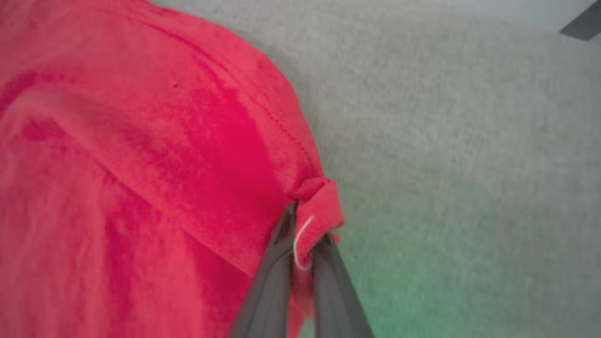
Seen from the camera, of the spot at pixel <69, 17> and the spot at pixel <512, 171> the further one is the spot at pixel <69, 17>.
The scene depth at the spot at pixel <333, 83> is 0.14m.
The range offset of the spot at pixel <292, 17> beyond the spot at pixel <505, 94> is 0.03m.
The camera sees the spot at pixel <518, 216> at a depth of 0.11m.
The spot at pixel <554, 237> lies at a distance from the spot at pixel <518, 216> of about 0.02m.
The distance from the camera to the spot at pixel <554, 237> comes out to 0.11m.
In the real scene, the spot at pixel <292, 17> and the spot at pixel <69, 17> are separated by 0.18m, point to point.
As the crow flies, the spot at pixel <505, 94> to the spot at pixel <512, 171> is 0.04m.
